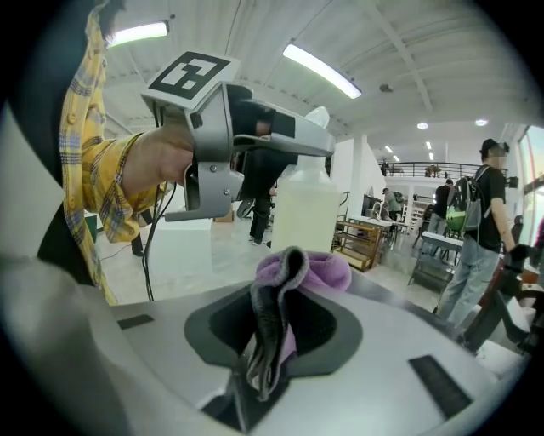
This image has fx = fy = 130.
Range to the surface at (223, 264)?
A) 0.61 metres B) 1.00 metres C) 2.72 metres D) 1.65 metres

D

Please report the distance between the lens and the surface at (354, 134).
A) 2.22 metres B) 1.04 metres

A

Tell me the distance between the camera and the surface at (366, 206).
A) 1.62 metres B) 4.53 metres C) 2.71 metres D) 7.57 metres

C

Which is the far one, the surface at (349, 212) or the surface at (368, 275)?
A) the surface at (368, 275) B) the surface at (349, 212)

B

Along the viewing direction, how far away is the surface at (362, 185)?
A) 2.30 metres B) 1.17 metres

A

